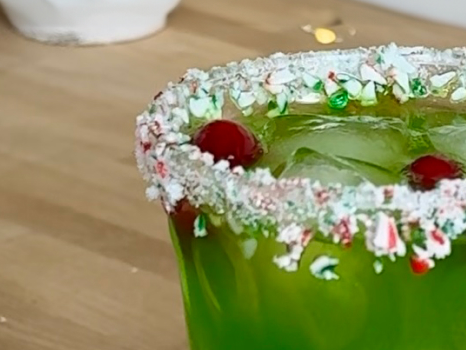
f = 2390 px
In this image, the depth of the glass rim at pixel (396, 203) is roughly 0.392 m.
